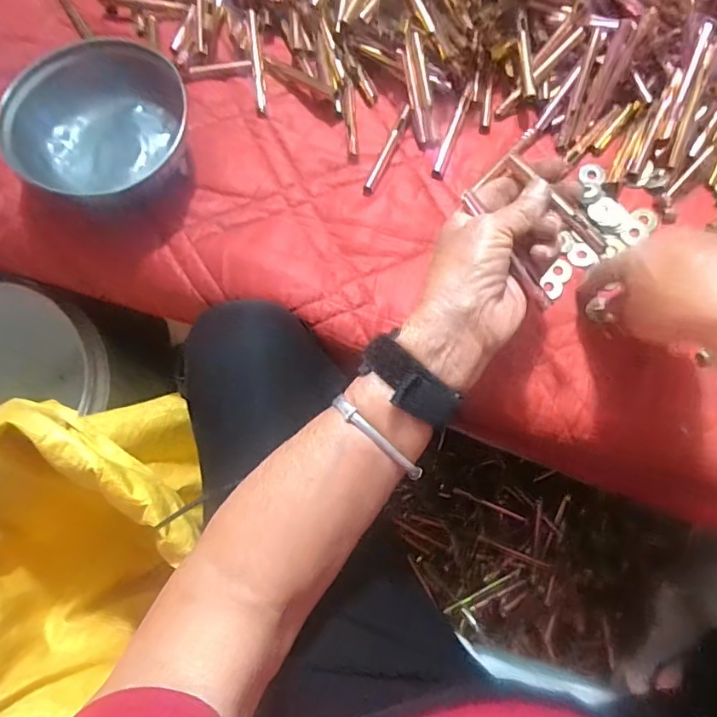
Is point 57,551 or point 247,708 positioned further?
point 57,551

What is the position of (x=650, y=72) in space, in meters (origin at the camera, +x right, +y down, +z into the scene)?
(0.255, -0.248, 0.448)

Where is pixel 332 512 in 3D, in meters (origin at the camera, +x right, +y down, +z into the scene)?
(-0.015, 0.089, 0.286)

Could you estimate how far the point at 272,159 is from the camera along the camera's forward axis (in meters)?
0.453

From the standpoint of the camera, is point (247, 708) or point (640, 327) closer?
point (247, 708)

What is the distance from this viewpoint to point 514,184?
0.337 m

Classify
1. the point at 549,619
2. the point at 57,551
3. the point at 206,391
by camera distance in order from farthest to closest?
the point at 549,619 > the point at 57,551 > the point at 206,391

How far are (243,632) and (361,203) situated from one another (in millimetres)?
335

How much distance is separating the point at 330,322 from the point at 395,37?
24.1 centimetres

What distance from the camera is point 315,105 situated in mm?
468

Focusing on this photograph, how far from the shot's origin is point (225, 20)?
0.479 meters

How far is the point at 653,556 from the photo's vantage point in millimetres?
694

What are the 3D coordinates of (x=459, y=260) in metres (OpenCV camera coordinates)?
(0.058, -0.055, 0.292)

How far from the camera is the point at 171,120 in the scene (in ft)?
1.487

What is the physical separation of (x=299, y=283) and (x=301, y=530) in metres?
0.201

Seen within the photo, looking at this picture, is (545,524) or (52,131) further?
(545,524)

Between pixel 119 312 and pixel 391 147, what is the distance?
0.395 metres

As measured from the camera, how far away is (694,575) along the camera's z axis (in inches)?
26.98

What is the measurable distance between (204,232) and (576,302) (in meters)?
0.309

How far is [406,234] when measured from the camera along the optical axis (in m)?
0.430

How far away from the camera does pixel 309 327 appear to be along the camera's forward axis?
1.301ft

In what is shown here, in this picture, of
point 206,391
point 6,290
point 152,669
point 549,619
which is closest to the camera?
point 152,669

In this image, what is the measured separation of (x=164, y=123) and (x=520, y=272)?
333mm
